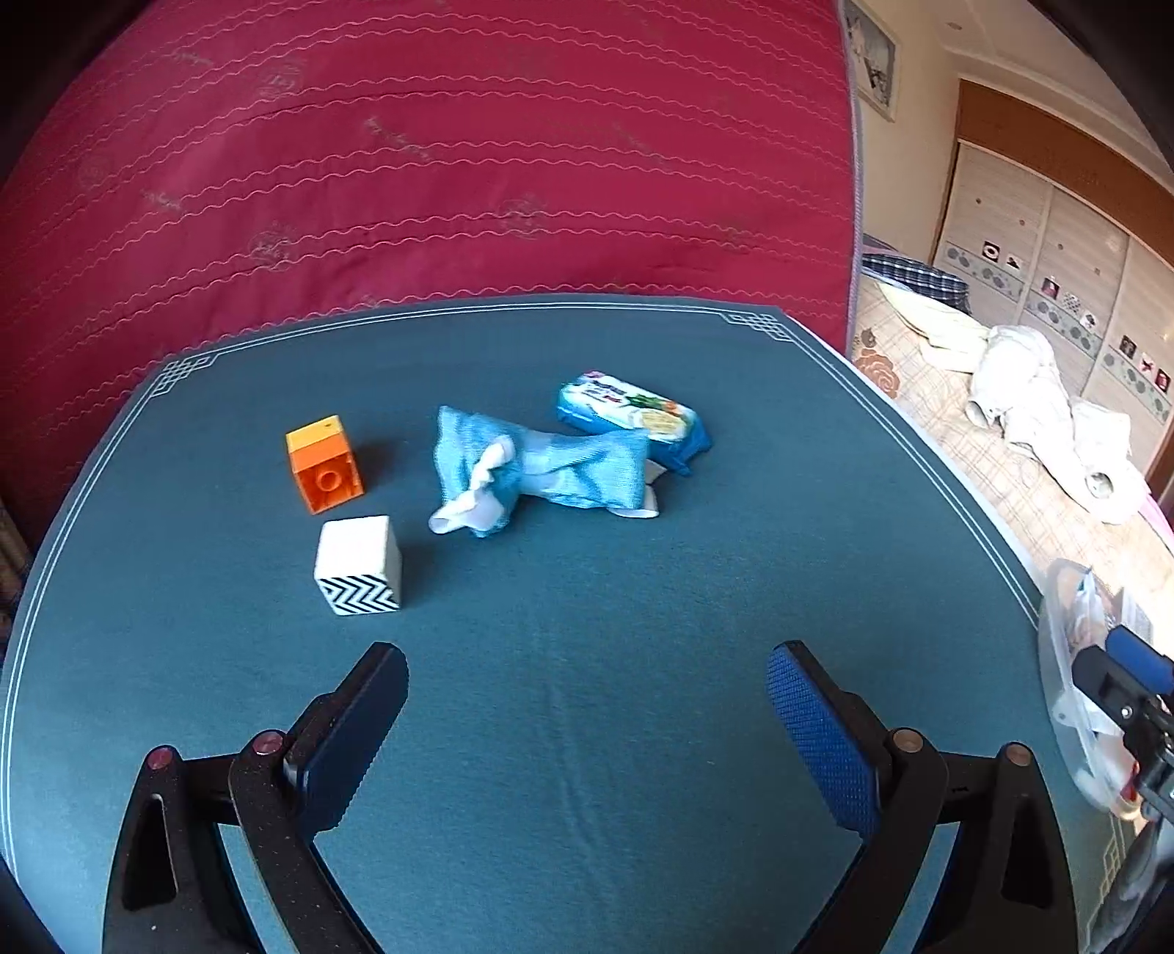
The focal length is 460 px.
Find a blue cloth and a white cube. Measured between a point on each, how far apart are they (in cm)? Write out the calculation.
Blue cloth: pixel (572, 472), depth ≈ 21.1 cm
White cube: pixel (356, 568), depth ≈ 16.0 cm
Gap in the image plane ≈ 9.2 cm
Depth gap = 21.1 - 16.0 = 5.1 cm
Straight-line distance = √(gap in the image plane² + depth gap²) = √(9.2² + 5.1²) = 10.5 cm
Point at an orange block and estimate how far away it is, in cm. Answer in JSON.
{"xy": [323, 468], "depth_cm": 20.0}
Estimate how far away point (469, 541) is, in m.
0.212
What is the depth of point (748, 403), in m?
0.330
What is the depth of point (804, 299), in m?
0.645
